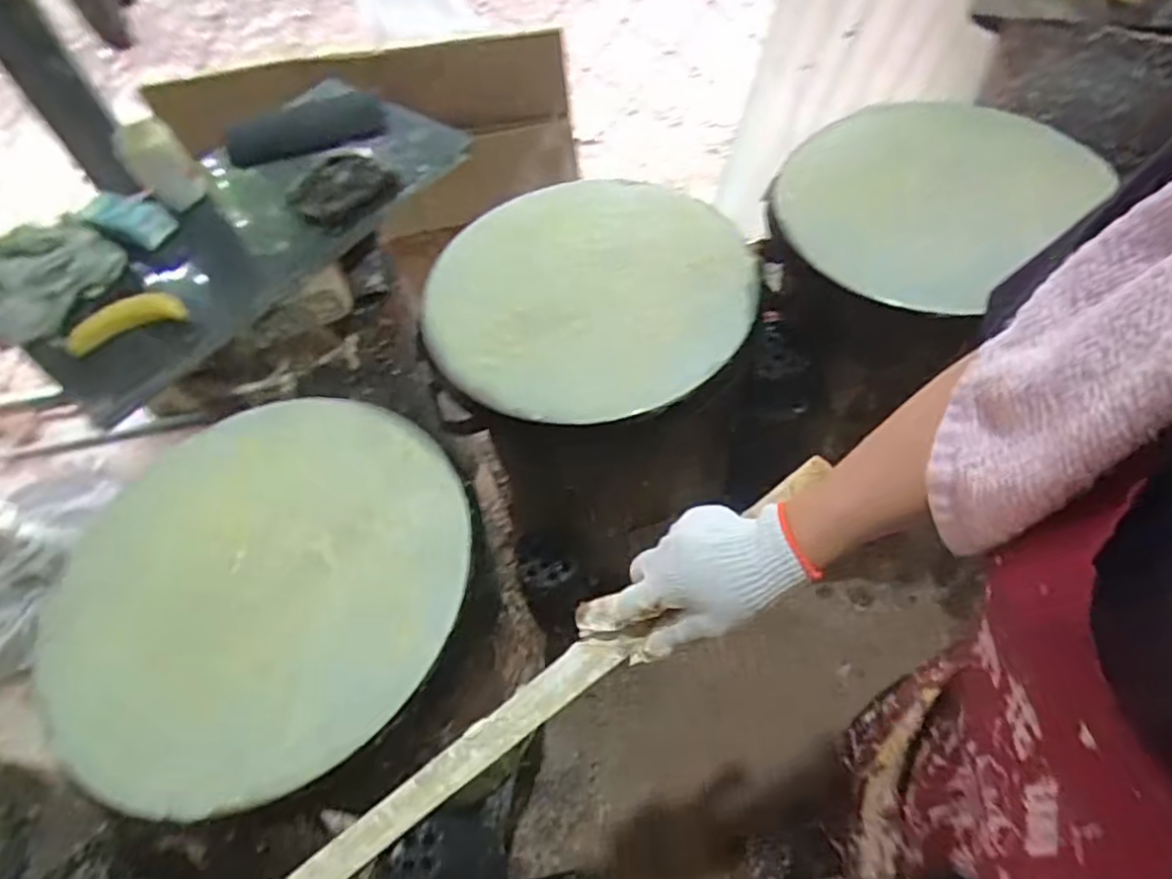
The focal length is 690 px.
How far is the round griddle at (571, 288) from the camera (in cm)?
83.4
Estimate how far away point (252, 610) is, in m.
0.617
